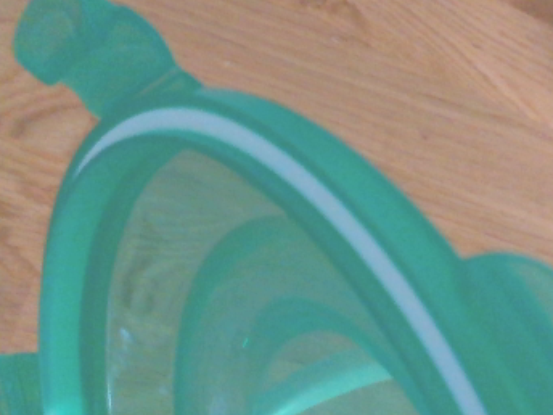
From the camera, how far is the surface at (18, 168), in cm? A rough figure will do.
~42cm
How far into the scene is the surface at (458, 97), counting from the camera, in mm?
~473mm
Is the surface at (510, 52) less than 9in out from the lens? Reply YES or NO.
NO
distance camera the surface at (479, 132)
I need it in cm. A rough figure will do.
~47cm
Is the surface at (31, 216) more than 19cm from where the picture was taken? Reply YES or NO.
YES
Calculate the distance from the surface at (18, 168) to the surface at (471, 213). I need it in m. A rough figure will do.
~0.21m
